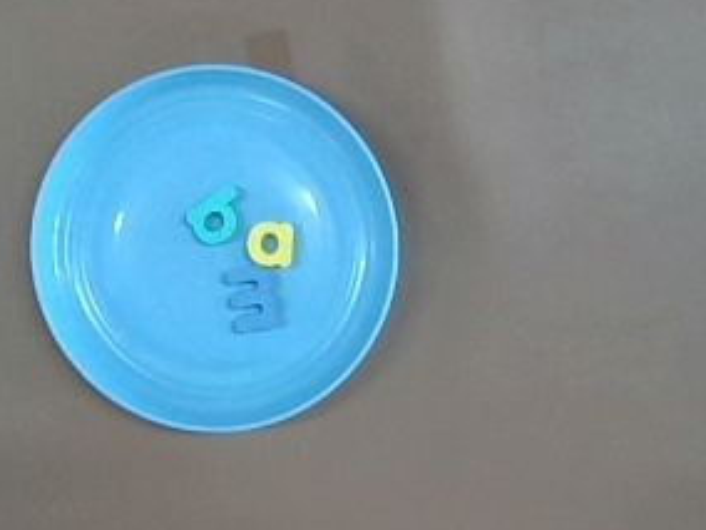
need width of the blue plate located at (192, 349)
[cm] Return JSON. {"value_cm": 19.7}
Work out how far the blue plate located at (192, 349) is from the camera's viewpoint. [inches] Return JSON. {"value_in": 21.2}
